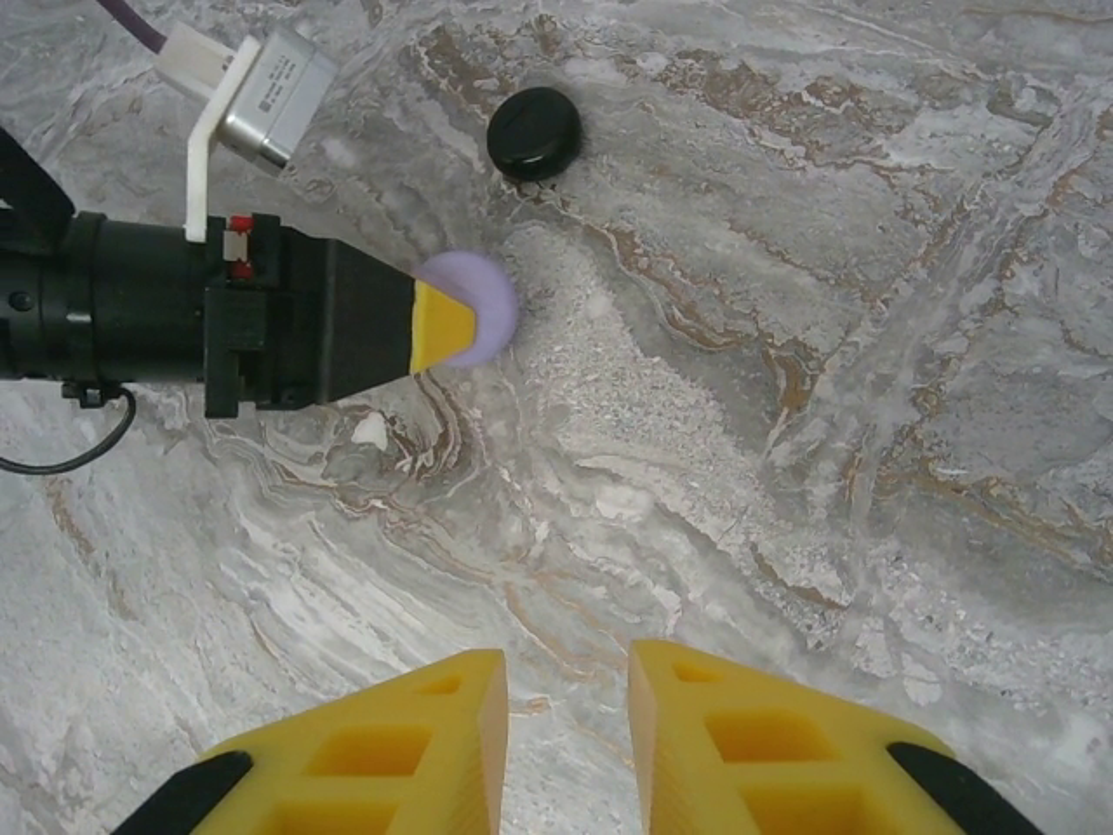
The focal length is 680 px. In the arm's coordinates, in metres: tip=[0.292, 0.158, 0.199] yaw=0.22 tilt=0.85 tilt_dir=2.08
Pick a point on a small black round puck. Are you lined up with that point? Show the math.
Small black round puck: pixel (534, 131)
Spot straight below the gripper: (717, 664)
Gap right in the picture ≈ -0.063 m
Gap up in the picture ≈ 0.246 m
Picture right, in the arm's axes = (cos(yaw), sin(yaw)) = (cos(0.22), sin(0.22)) = (0.976, 0.218)
Picture up, in the arm's axes = (-sin(yaw), cos(yaw)) = (-0.218, 0.976)
Move = gap right × picture right + gap up × picture up = -0.063 × (0.976, 0.218) + 0.246 × (-0.218, 0.976) = (-0.115, 0.226) m
Target = tip + move = (0.292, 0.158) + (-0.115, 0.226) = (0.177, 0.384) m
Distance to move = √((-0.115)² + 0.226²) = 0.254 m
Lined up (within 0.02 m)? 0.254 ≥ 0.02, so no
